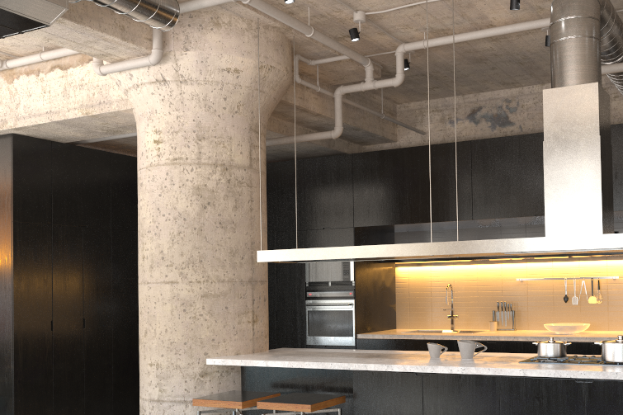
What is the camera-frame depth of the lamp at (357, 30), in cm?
613.5
